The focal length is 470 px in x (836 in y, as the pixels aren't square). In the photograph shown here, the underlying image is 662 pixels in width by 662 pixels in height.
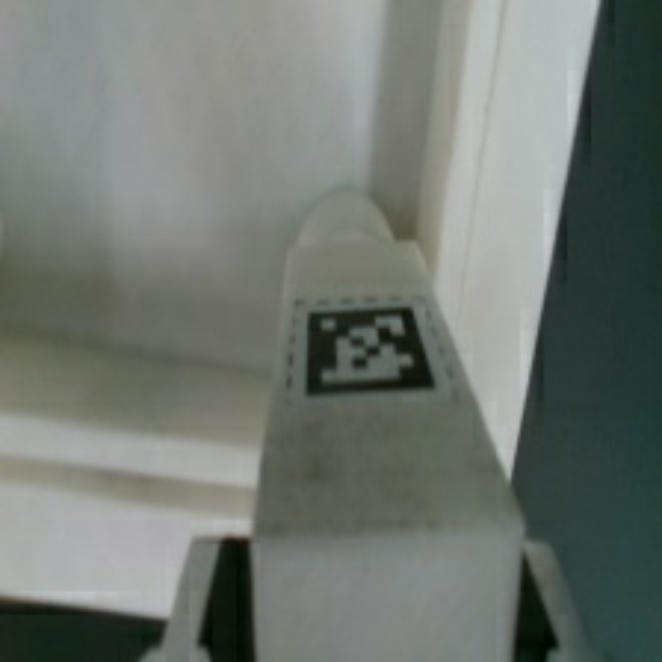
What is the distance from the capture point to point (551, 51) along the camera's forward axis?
0.107 metres

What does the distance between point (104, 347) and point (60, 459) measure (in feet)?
0.087

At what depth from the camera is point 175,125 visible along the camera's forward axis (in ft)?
0.430

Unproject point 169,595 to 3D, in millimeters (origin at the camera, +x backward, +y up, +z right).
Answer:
(-131, -42, -46)

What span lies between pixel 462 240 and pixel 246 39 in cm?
6.5

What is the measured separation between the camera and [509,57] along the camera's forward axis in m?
0.107

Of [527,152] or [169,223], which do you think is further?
[169,223]

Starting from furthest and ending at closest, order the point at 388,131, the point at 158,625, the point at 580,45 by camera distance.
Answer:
the point at 158,625, the point at 388,131, the point at 580,45

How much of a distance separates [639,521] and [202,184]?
16.4 cm

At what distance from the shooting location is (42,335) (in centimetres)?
14.1

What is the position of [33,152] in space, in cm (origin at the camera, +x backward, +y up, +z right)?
(-13.0, 2.7, -8.4)

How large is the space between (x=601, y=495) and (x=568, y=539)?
0.046ft

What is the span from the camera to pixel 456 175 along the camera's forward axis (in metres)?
0.112

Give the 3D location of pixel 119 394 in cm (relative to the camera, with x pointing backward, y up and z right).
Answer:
(-13.1, -1.1, -6.0)

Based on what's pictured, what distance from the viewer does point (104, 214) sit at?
0.443ft

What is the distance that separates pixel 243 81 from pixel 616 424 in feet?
0.450

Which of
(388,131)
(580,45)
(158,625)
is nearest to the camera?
(580,45)

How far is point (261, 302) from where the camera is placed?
143 millimetres

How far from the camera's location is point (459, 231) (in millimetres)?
115

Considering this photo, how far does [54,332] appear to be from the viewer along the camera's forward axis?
5.56 inches

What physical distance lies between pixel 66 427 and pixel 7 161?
0.155 feet

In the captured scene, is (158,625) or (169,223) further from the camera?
(158,625)

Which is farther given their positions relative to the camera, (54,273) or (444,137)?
(54,273)
